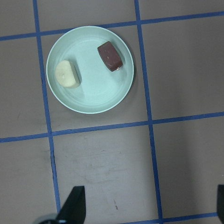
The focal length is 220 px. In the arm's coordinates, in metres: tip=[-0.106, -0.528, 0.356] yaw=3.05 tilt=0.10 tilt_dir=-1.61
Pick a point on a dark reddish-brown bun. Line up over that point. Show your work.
Dark reddish-brown bun: pixel (110, 55)
Going straight down, the gripper lands at: (139, 135)
Gap right in the image: about -0.061 m
Gap up in the image: about 0.182 m
Image right, in the arm's axes = (cos(yaw), sin(yaw)) = (cos(3.05), sin(3.05)) = (-0.996, 0.091)
Image up, in the arm's axes = (-sin(yaw), cos(yaw)) = (-0.091, -0.996)
Move = gap right * image right + gap up * image up = -0.061 * (-0.996, 0.091) + 0.182 * (-0.091, -0.996) = (0.044, -0.187) m
Goal = tip + move = (-0.106, -0.528) + (0.044, -0.187) = (-0.062, -0.715) m
Length of the move = sqrt(0.044^2 + (-0.187)^2) = 0.192 m
Lined up before the move (within 0.02 m)? 0.192 >= 0.02, so no
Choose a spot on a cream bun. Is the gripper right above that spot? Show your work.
Cream bun: pixel (68, 73)
Going straight down, the gripper lands at: (139, 135)
Gap right in the image: about -0.157 m
Gap up in the image: about 0.143 m
Image right, in the arm's axes = (cos(yaw), sin(yaw)) = (cos(3.05), sin(3.05)) = (-0.996, 0.091)
Image up, in the arm's axes = (-sin(yaw), cos(yaw)) = (-0.091, -0.996)
Move = gap right * image right + gap up * image up = -0.157 * (-0.996, 0.091) + 0.143 * (-0.091, -0.996) = (0.143, -0.157) m
Goal = tip + move = (-0.106, -0.528) + (0.143, -0.157) = (0.037, -0.685) m
Length of the move = sqrt(0.143^2 + (-0.157)^2) = 0.212 m
Lined up (within 0.02 m)? 0.212 >= 0.02, so no
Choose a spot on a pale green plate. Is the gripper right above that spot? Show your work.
Pale green plate: pixel (94, 98)
Going straight down, the gripper lands at: (139, 135)
Gap right in the image: about -0.104 m
Gap up in the image: about 0.091 m
Image right, in the arm's axes = (cos(yaw), sin(yaw)) = (cos(3.05), sin(3.05)) = (-0.996, 0.091)
Image up, in the arm's axes = (-sin(yaw), cos(yaw)) = (-0.091, -0.996)
Move = gap right * image right + gap up * image up = -0.104 * (-0.996, 0.091) + 0.091 * (-0.091, -0.996) = (0.095, -0.100) m
Goal = tip + move = (-0.106, -0.528) + (0.095, -0.100) = (-0.011, -0.628) m
Length of the move = sqrt(0.095^2 + (-0.100)^2) = 0.138 m
Lined up (within 0.02 m)? 0.138 >= 0.02, so no
